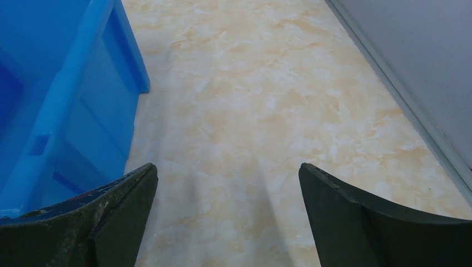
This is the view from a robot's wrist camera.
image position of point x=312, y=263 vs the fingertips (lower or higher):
lower
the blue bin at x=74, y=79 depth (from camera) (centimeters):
13.1
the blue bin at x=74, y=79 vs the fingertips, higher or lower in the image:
higher
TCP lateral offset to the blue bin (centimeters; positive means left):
8.5
